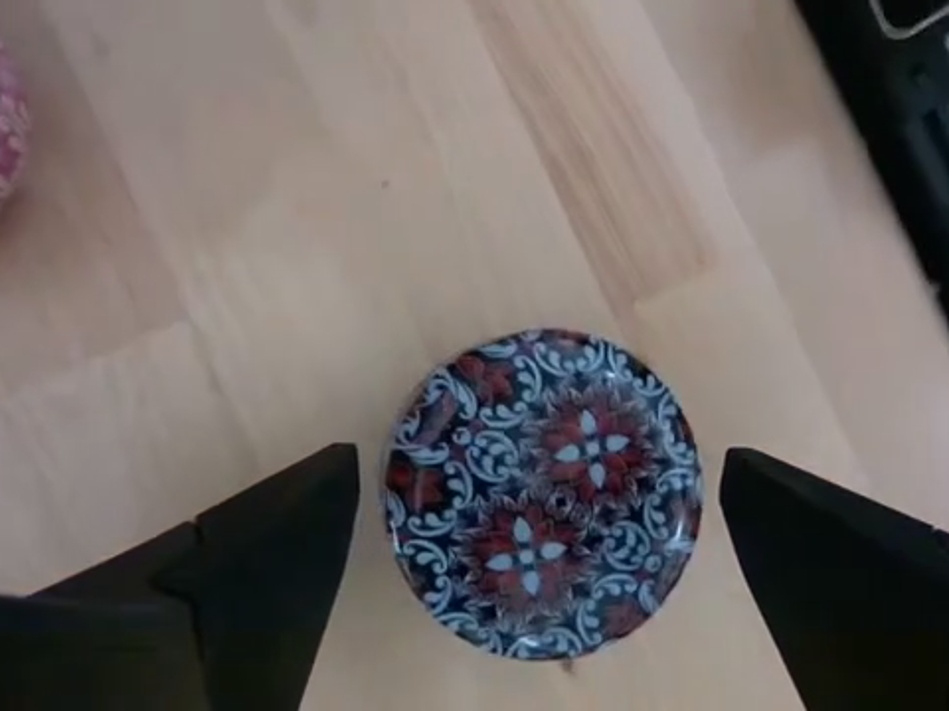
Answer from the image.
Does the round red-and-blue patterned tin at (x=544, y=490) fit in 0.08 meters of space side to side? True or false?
true
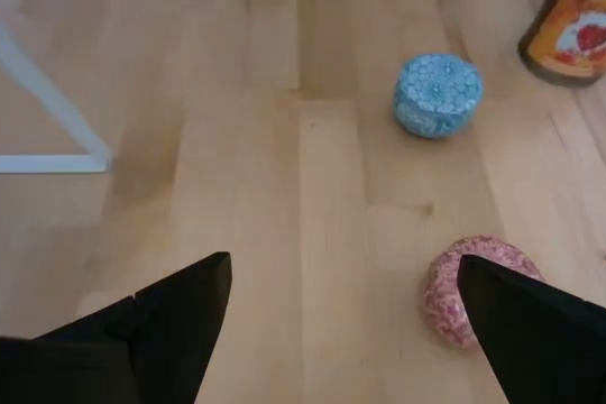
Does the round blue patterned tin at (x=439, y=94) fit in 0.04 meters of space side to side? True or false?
false
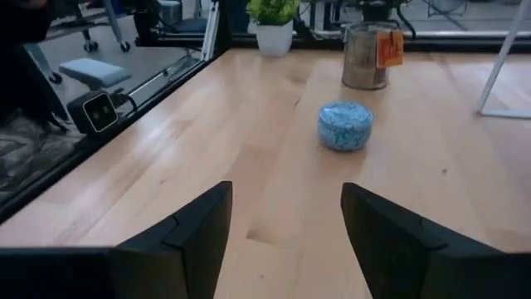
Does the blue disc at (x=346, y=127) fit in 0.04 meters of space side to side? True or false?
false
